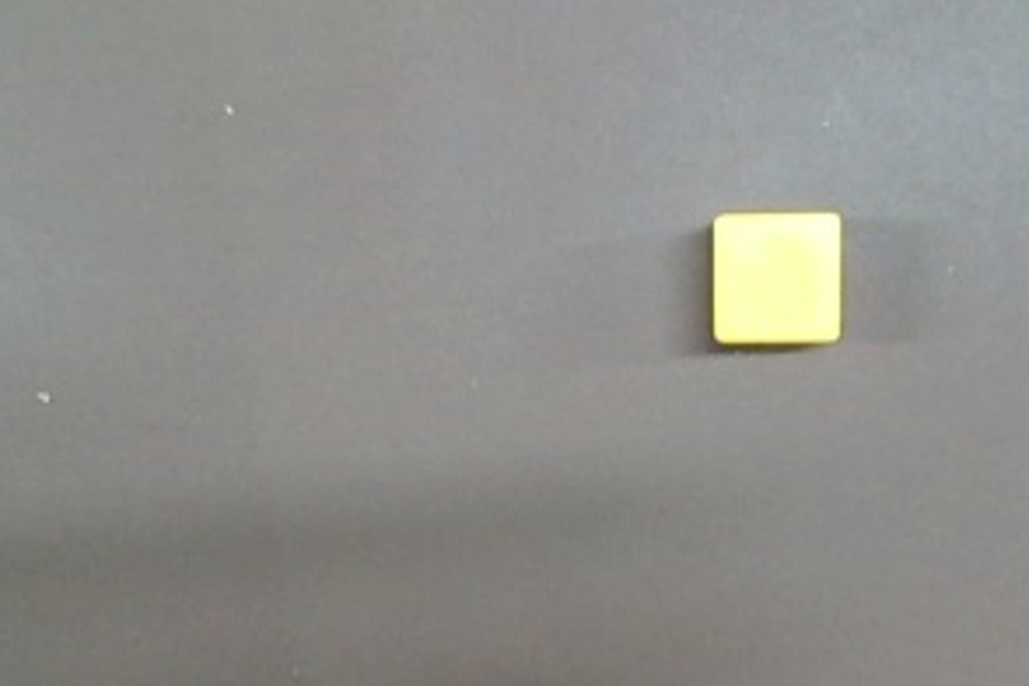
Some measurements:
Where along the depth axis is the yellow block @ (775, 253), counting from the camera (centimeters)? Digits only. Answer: 56.2
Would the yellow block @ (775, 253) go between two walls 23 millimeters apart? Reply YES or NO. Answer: NO.
